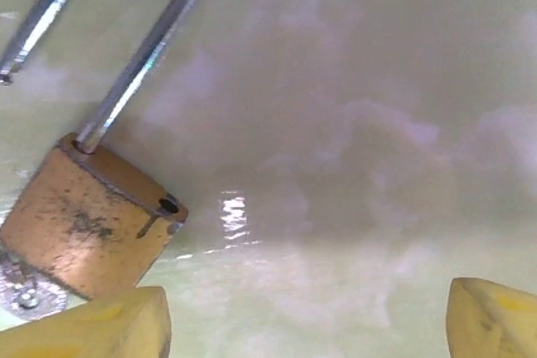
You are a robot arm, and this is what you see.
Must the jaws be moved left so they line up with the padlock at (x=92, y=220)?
yes
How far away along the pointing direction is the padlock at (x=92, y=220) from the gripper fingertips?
Something like 0.5 inches.
